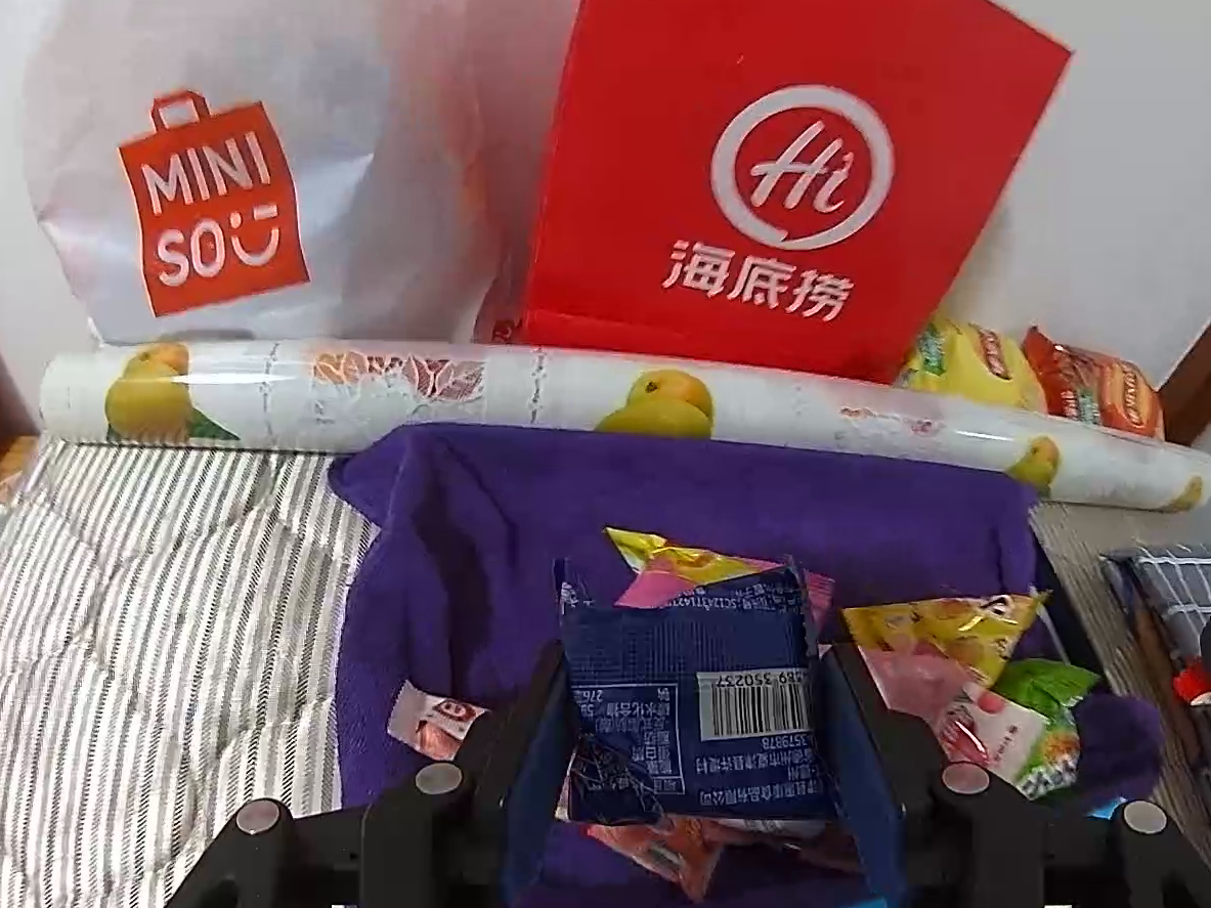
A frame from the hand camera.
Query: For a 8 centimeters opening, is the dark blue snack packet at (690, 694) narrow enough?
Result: yes
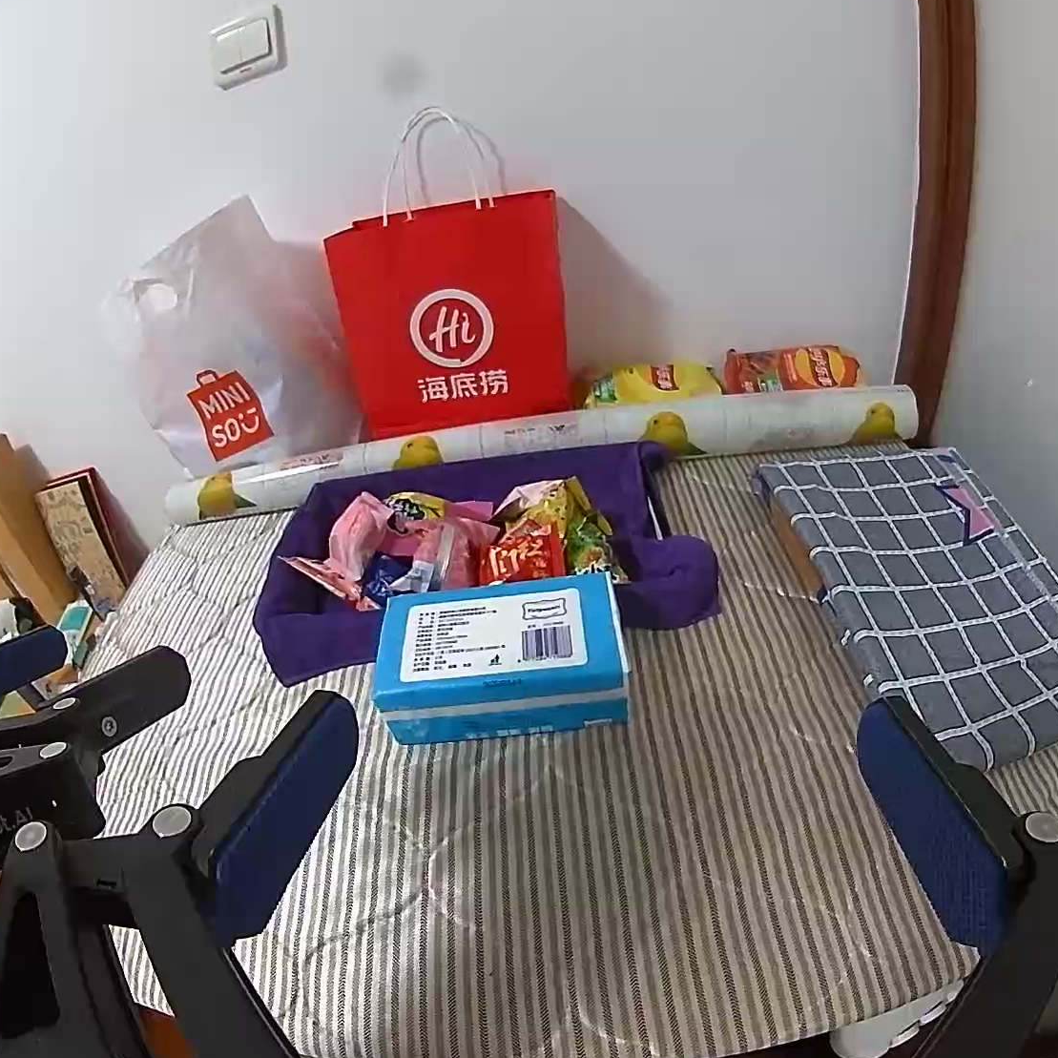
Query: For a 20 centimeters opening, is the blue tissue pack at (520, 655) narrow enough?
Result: yes
